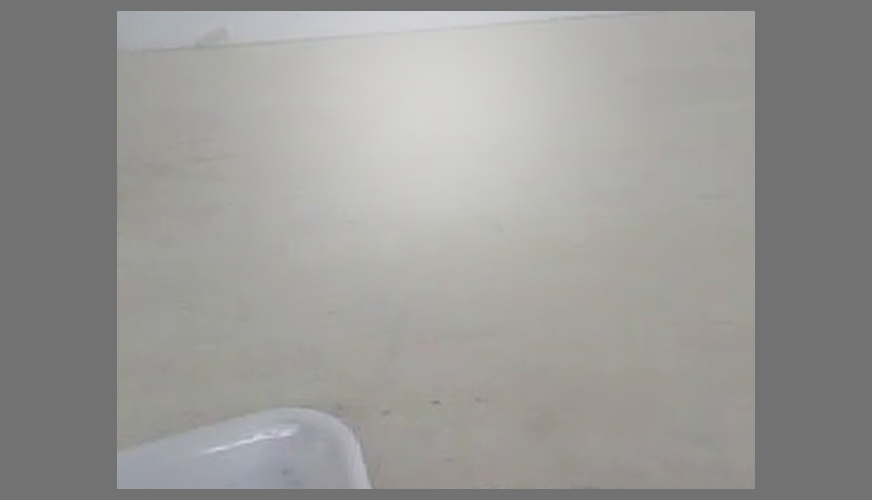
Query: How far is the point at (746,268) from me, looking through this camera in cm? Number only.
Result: 45.6
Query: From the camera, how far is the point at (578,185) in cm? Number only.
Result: 52.9
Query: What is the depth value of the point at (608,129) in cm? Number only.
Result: 57.3
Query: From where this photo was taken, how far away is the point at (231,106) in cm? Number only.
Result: 65.3
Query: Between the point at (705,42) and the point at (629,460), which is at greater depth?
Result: point at (705,42)
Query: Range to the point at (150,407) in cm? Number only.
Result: 43.7
